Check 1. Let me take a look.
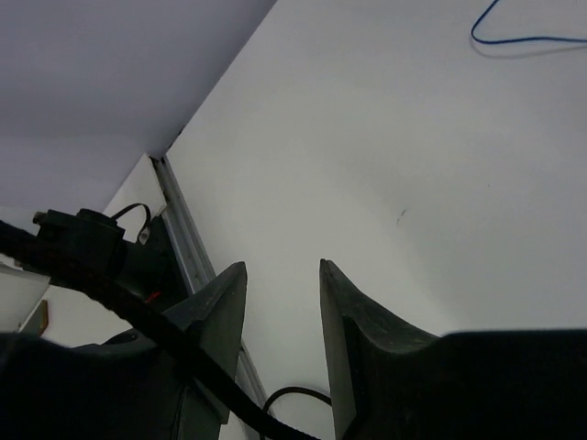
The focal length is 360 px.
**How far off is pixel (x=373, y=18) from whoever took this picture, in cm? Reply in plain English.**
The distance between the lens and pixel (x=373, y=18) is 38.5 centimeters.

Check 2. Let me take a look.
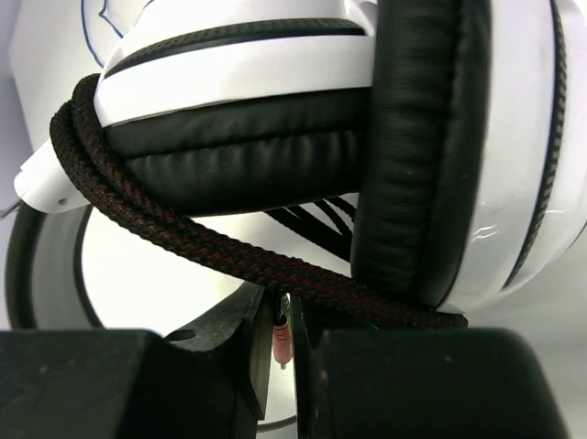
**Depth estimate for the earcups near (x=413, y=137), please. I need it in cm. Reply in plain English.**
The earcups near (x=413, y=137) is at a depth of 6.9 centimeters.

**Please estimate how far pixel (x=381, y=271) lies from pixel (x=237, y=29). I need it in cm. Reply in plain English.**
The vector from pixel (x=381, y=271) to pixel (x=237, y=29) has a length of 6.0 centimeters.

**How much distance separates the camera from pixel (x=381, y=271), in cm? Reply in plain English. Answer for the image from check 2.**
From the lens, pixel (x=381, y=271) is about 8.2 centimeters away.

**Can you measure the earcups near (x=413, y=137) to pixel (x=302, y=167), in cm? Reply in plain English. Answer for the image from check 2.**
The distance from the earcups near (x=413, y=137) to pixel (x=302, y=167) is 2.3 centimeters.

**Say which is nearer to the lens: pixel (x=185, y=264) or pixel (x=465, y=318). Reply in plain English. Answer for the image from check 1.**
Of pixel (x=185, y=264) and pixel (x=465, y=318), nearest the camera position is pixel (x=465, y=318).

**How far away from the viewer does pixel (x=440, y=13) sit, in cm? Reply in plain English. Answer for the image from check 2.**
Pixel (x=440, y=13) sits 6.4 centimeters from the camera.

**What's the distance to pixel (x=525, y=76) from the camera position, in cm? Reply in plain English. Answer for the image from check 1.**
Pixel (x=525, y=76) sits 25.4 centimeters from the camera.

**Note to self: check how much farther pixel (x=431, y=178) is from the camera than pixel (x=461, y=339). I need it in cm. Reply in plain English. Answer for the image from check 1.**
From the camera, pixel (x=431, y=178) is more distant than pixel (x=461, y=339) by 24.0 centimeters.

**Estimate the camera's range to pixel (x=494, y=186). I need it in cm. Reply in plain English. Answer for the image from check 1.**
The z-distance from the camera to pixel (x=494, y=186) is 24.1 centimeters.

